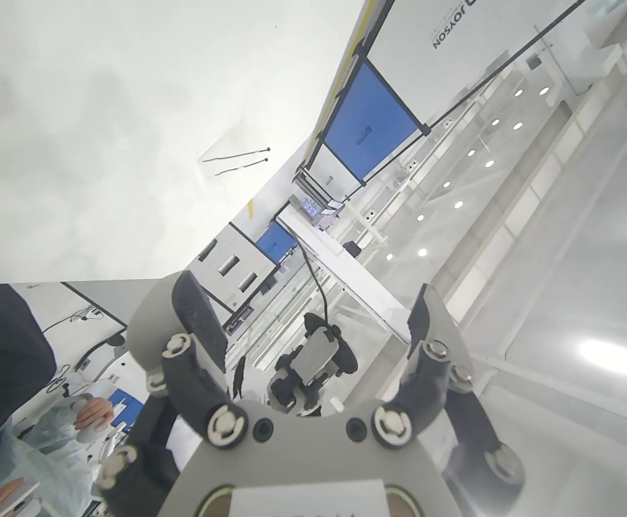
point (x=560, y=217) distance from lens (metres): 2.917
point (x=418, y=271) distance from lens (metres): 3.953
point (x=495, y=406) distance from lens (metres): 2.470
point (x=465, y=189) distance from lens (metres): 4.221
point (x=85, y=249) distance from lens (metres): 0.250
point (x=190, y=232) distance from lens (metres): 0.495
